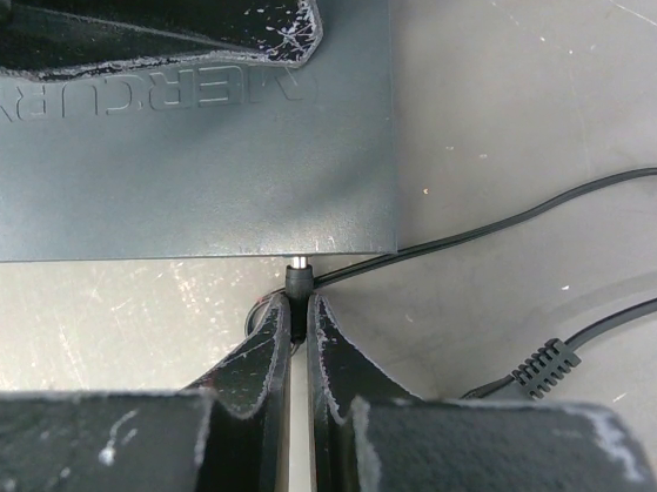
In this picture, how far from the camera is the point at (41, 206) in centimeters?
13.5 cm
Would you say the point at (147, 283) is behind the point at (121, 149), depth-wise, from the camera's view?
Yes
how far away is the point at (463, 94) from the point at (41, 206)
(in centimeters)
13.4 cm
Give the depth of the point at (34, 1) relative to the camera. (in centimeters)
7.7 cm
